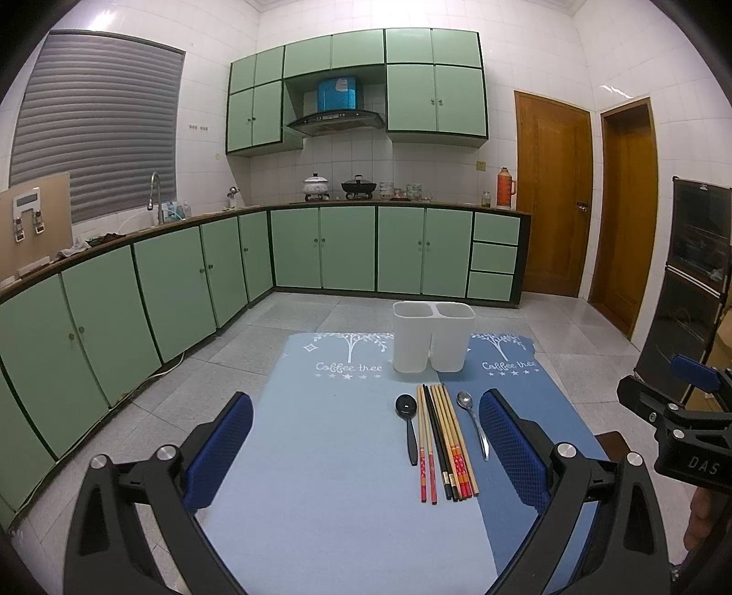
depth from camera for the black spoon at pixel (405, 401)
The black spoon at pixel (405, 401) has a depth from the camera of 44.3 centimeters.
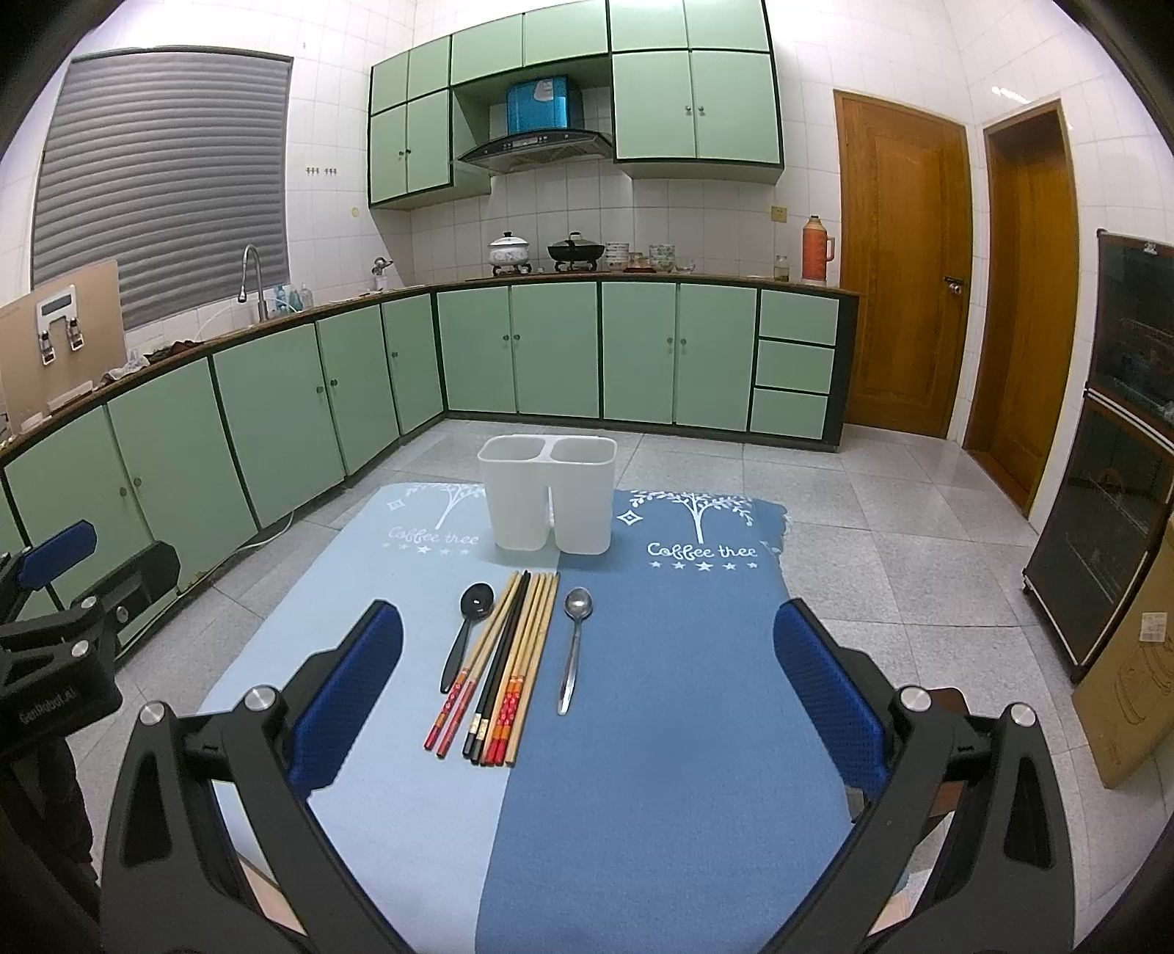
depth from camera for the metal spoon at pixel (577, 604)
The metal spoon at pixel (577, 604) has a depth from the camera of 44.4 centimeters.
